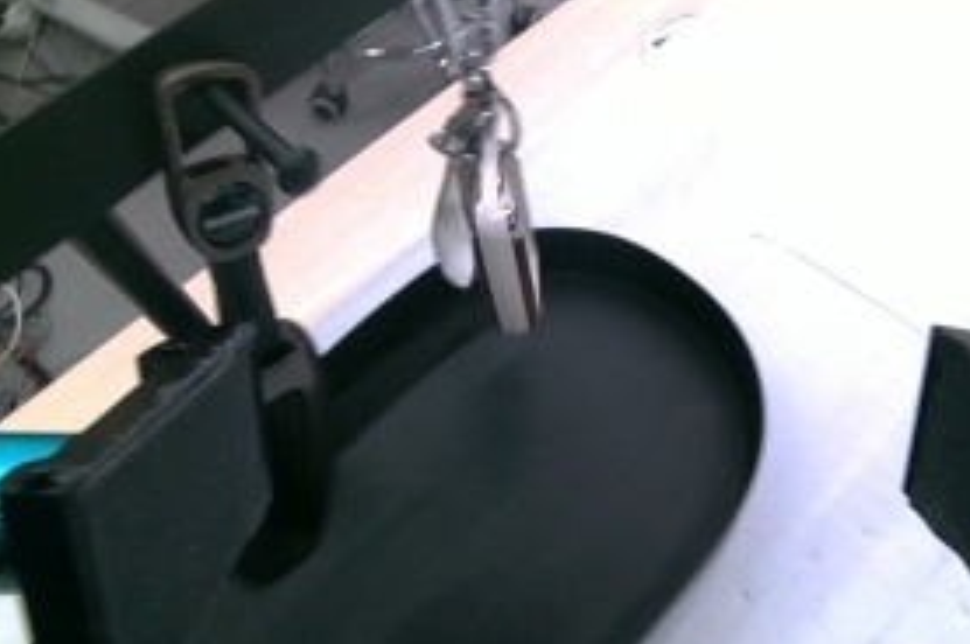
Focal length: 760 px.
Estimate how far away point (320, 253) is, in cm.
38.3
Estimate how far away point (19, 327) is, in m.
1.169
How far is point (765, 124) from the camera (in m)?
0.369
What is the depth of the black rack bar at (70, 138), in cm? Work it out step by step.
Real span ≈ 2.2 cm
Edges: (46, 101), (114, 203)
Span in the image = √((114 - 46)² + (203 - 101)²) = 123 px
Distance = focal length × real span / span in the image = 760 × 2.2 / 123 = 13.6 cm
